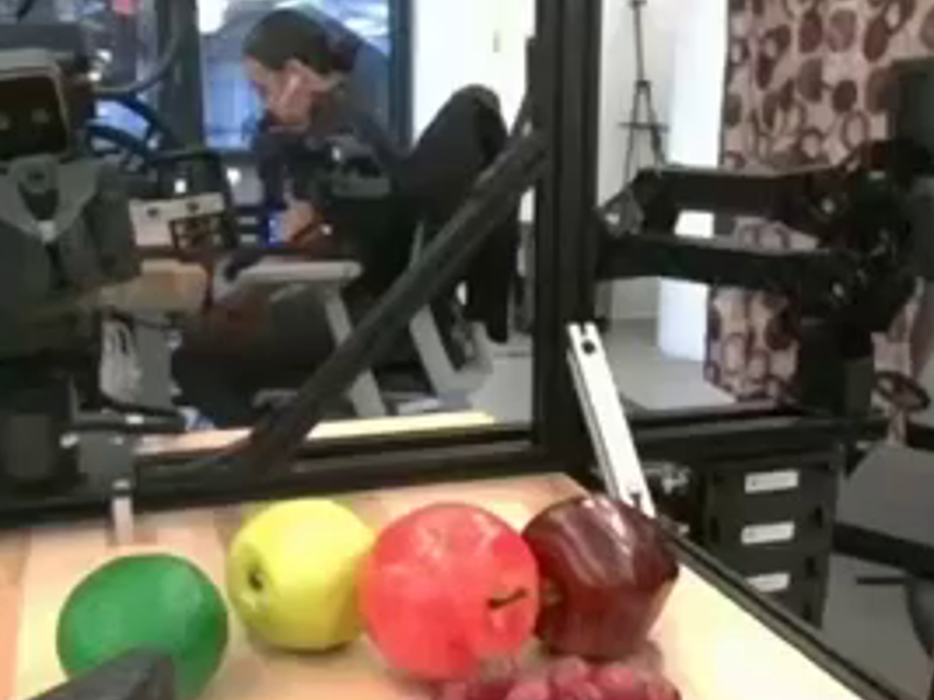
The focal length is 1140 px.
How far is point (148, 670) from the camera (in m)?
0.101
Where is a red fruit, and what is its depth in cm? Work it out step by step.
Location: (446, 589)
Edge pixels: (362, 591), (536, 591)
Span in pixels = 536 − 362 = 174 px
Actual span ≈ 7.9 cm
Distance = focal length × actual span ÷ span in pixels = 1140 × 7.9 ÷ 174 = 51.8 cm
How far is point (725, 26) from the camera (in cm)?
391.0
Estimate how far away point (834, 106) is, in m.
3.280
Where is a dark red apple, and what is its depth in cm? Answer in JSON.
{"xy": [599, 544], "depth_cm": 54.4}
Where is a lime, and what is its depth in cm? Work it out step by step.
Location: (141, 603)
Edge pixels: (65, 604), (225, 640)
Span in pixels = √((225 − 65)² + (640 − 604)²) = 164 px
Actual span ≈ 7.0 cm
Distance = focal length × actual span ÷ span in pixels = 1140 × 7.0 ÷ 164 = 48.7 cm
